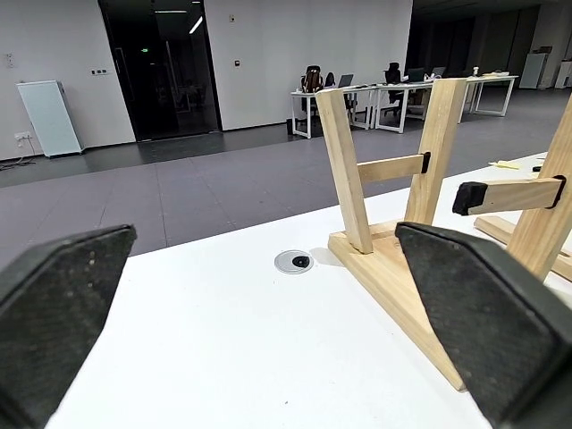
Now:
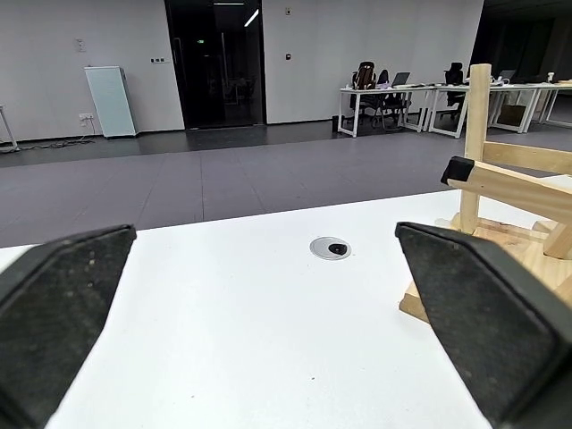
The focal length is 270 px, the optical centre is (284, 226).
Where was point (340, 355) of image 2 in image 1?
[312, 368]
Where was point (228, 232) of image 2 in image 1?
[192, 256]
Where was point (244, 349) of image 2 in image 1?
[220, 379]
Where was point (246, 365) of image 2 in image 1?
[223, 394]
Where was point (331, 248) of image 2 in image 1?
[294, 261]
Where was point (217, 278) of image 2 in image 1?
[186, 307]
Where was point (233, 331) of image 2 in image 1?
[207, 361]
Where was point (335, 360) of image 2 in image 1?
[307, 375]
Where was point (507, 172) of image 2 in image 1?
moved
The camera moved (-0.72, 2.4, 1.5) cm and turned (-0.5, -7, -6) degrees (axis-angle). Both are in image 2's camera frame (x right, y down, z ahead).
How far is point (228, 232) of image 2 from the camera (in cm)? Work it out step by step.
Match in image 1: (192, 256)
Lens distortion: small
Without the rotation = (192, 256) rotated by (0.5, 7, 6) degrees = (225, 245)
Parallax in y = 245 - 232 = 13 px
Pixels from centre = 245 - 226 = 19 px
Depth = (focal length × move down - pixels from centre × move ahead) / parallax = (270 × 2.4 - 19 × 1.5) / 13 = (648 - 28.5) / 13 = 619.5 / 13 = 47.7 cm
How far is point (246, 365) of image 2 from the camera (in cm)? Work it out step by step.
Match in image 1: (223, 394)
Lens distortion: small
Without the rotation = (223, 394) rotated by (0.5, 7, 6) degrees = (241, 382)
Parallax in y = 382 - 365 = 17 px
Pixels from centre = 382 - 226 = 156 px
Depth = (focal length × move down - pixels from centre × move ahead) / parallax = (270 × 2.4 - 156 × 1.5) / 17 = (648 - 234) / 17 = 414 / 17 = 24.4 cm
